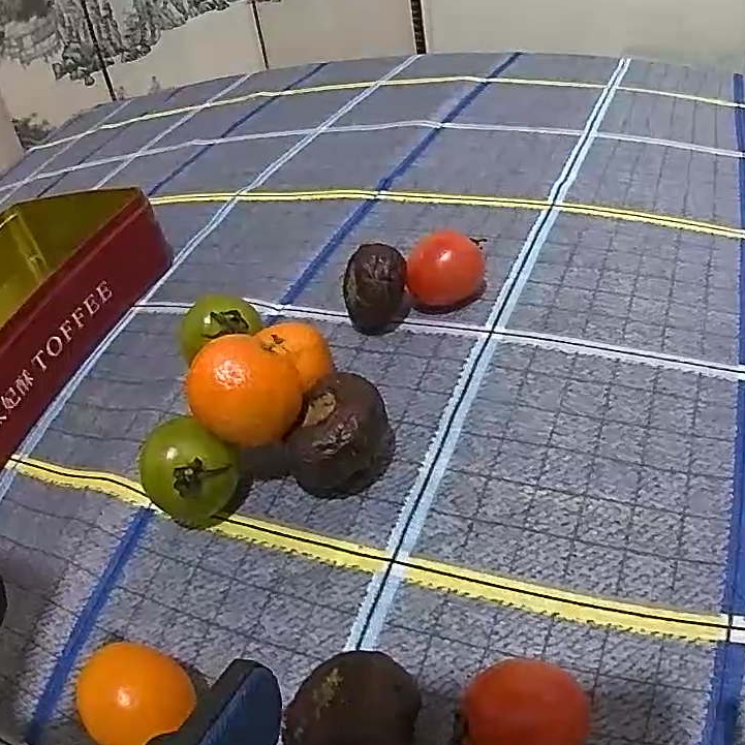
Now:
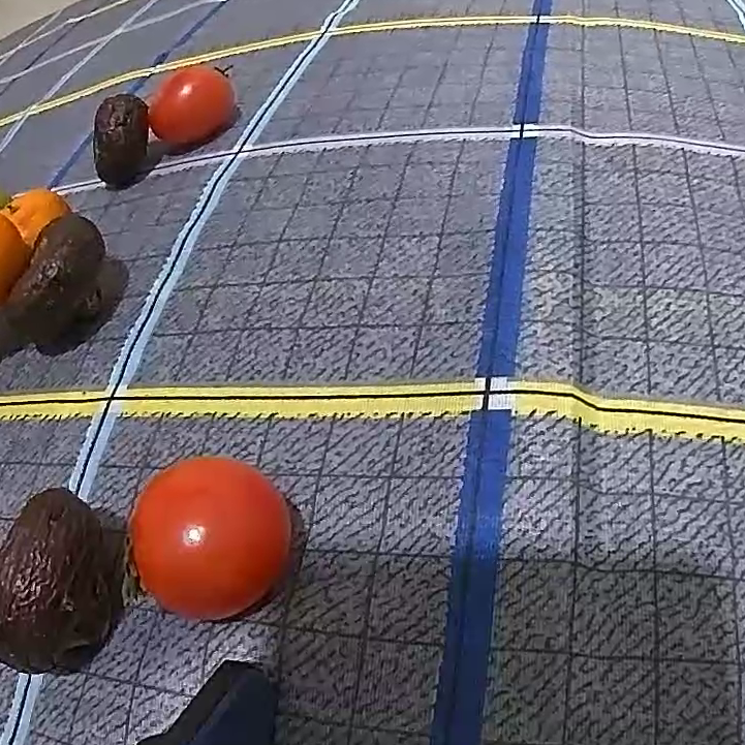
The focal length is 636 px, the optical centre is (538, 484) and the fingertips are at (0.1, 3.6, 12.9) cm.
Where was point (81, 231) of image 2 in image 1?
[369, 399]
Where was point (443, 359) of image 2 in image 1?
[695, 592]
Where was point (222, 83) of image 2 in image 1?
[476, 254]
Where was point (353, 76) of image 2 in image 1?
[590, 271]
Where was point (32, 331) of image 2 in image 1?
[301, 470]
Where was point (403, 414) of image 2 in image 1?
[665, 635]
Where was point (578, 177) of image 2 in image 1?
out of view
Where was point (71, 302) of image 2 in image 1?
[359, 464]
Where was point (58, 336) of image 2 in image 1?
[329, 483]
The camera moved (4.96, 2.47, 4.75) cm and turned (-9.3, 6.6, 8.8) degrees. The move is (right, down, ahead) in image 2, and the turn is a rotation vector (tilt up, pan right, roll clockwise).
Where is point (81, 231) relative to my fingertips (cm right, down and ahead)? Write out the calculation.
In image 1: (369, 399)
Lens distortion: too large to triangulate
Estimated depth ≈ 13.6 cm
Right of the camera ≈ -13.0 cm
Down from the camera ≈ -7.2 cm
Offset = (right, down, depth) − fingertips = (-13.0, -7.2, 13.6) − (0.1, 3.6, 12.9) = (-13.1, -10.8, 0.7) cm
Would closing now pinch that exact spot? no
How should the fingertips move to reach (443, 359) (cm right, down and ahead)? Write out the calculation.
In image 1: (695, 592)
Lens distortion: small
Without the rotation = (695, 592) rotated by (9.3, -6.6, -8.8) degrees = (624, 468)
Parallax in x = 624 − 443 = 181 px
Pixels from centre = 624 − 538 = 86 px
Depth = (focal length × move right − pixels from centre × move ahead) ÷ parallax = (636 × 4.96 − 86 × 4.75) ÷ 181 = (3154.56 − 408.5) ÷ 181 = 2746.06 ÷ 181 = 15.2 cm
Right of the camera = (x − centre x) × depth ÷ focal length = (443 − 538) × 15.2 ÷ 636 = -2.3 cm
Down from the camera = (y − centre y) × depth ÷ focal length = (359 − 484) × 15.2 ÷ 636 = -3.0 cm
Offset = (right, down, depth) − fingertips = (-2.3, -3.0, 15.2) − (0.1, 3.6, 12.9) = (-2.4, -6.6, 2.3) cm
Would closing now pinch that exact spot? no
